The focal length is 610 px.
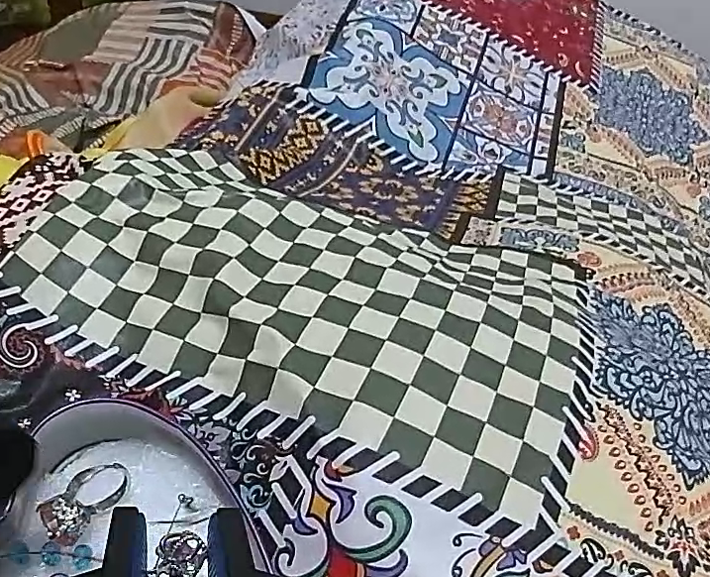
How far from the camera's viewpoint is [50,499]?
0.515ft

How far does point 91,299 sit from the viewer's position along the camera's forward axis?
9.38 inches

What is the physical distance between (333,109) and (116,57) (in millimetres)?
601

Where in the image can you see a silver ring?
(87,492)

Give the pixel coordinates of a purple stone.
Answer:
[183,553]

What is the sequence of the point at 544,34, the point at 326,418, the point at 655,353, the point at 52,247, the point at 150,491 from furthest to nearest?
1. the point at 544,34
2. the point at 655,353
3. the point at 52,247
4. the point at 326,418
5. the point at 150,491

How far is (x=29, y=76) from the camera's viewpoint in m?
0.759

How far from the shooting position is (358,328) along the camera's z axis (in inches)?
8.89

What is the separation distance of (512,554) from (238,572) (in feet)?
0.365

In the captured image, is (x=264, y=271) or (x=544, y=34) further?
(x=544, y=34)

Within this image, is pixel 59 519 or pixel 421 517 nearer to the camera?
pixel 59 519

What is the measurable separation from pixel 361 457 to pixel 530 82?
467 millimetres

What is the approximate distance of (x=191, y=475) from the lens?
0.561 ft

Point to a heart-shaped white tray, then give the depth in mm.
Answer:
(92, 439), 171 mm

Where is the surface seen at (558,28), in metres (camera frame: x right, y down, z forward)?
(0.233, -0.274, 0.588)

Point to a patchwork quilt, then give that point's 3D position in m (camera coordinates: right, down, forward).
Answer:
(285, 318), at (-0.026, 0.011, 0.230)

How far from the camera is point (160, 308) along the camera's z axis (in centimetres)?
23.8

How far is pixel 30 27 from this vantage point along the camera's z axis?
1.274 metres

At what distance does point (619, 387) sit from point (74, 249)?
0.238 m

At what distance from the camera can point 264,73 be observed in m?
0.519

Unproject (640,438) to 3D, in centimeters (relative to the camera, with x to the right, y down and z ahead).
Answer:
(11.7, 5.2, 22.0)
